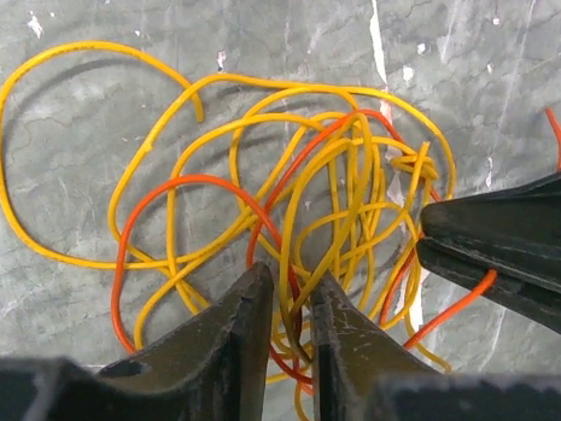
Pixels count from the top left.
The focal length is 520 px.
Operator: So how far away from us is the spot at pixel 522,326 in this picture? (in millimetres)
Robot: 202 millimetres
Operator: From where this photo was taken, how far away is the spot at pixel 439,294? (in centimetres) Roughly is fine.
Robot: 19 centimetres
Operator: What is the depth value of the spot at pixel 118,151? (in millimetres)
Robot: 146 millimetres
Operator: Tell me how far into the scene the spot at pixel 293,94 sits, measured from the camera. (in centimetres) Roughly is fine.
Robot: 15 centimetres
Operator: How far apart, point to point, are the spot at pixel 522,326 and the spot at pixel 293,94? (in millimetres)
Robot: 132 millimetres
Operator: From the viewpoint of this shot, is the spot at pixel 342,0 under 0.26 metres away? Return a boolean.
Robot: true
